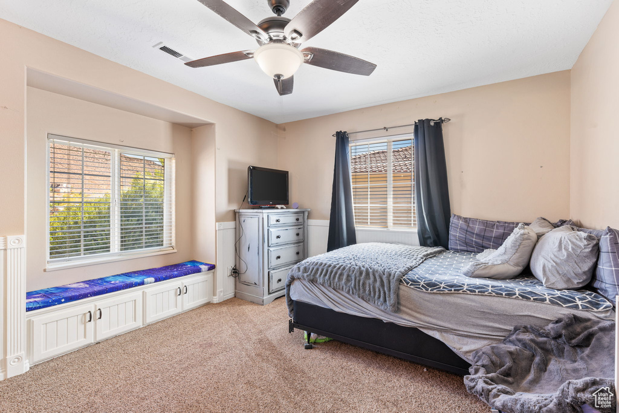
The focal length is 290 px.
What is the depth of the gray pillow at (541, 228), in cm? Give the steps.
Edges: (534, 231), (549, 220)
Actual span ≈ 16.5 cm
Span in pixels = sqrt((549 - 534)^2 + (231 - 220)^2) = 19 px
Distance from the camera = focal length * actual span / span in pixels = 290 * 16.5 / 19 = 251.8 cm
